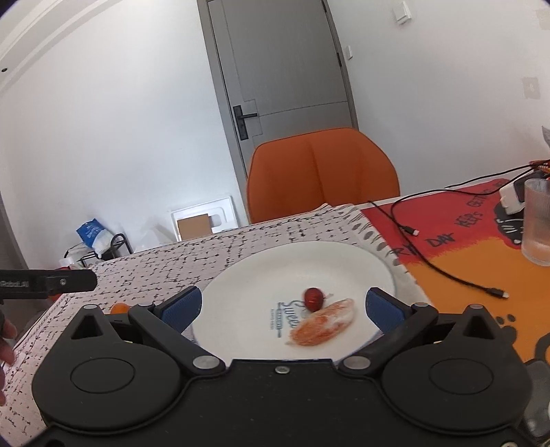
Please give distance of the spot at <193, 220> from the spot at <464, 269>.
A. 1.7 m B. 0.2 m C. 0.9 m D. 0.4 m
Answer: A
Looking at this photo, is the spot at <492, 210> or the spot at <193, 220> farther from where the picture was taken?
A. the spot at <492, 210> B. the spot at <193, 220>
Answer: B
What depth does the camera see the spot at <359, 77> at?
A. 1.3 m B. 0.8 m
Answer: A
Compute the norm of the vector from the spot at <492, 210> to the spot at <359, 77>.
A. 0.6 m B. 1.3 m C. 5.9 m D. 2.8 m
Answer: B
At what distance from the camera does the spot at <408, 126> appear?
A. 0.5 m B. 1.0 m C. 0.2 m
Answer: B
